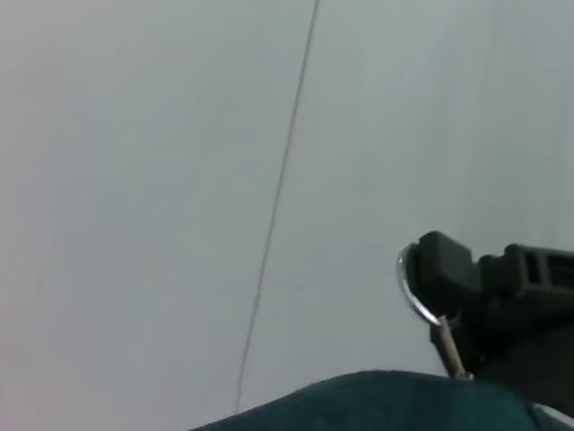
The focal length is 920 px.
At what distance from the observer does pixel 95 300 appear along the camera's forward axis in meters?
0.553

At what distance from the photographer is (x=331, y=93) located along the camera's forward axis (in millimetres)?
719

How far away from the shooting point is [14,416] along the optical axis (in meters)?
0.517

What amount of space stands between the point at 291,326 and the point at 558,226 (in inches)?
22.61

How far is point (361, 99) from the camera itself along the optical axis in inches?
29.86

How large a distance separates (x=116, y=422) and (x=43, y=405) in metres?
0.061

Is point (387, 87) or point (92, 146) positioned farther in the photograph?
point (387, 87)

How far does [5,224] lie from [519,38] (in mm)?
684

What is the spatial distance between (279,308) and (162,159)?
181 millimetres

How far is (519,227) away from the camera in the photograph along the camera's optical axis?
1.075 meters

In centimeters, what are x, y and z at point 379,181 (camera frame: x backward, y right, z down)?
(-80.1, 8.1, -2.9)

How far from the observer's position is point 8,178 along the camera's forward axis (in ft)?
1.609

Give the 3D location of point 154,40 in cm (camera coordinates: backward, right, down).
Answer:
(-55.9, -7.9, -10.5)

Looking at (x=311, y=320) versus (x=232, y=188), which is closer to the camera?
(x=232, y=188)

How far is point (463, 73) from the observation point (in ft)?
2.973

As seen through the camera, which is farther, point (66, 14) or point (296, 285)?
point (296, 285)

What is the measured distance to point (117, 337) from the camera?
57.3 centimetres

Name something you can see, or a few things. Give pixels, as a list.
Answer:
- ring [414, 280]
